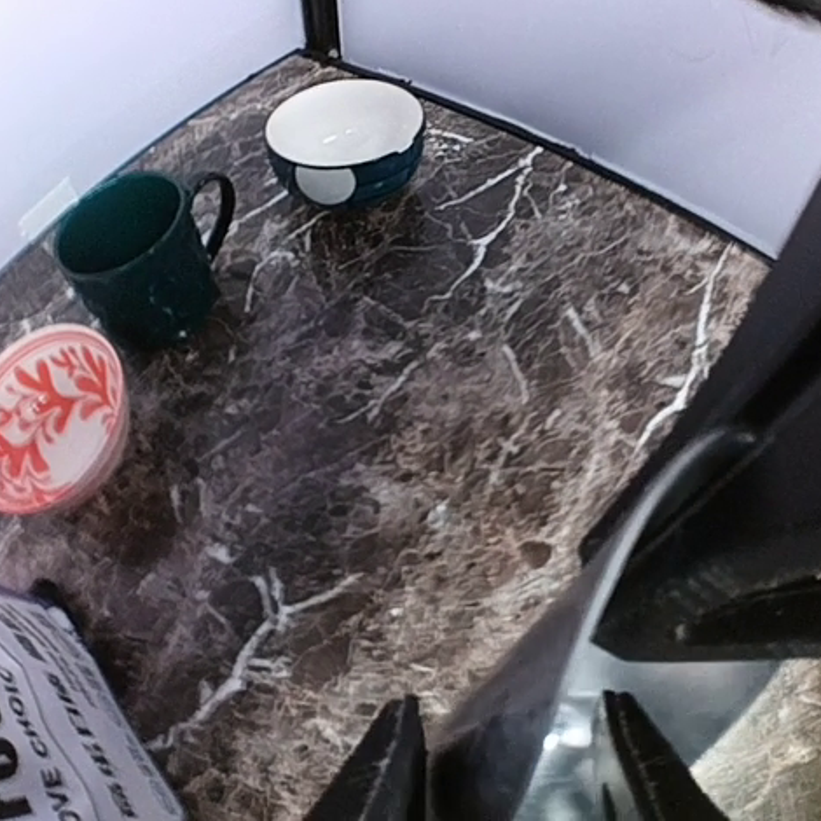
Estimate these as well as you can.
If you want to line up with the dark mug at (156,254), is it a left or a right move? left
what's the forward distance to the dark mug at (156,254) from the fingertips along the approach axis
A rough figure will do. 23 centimeters
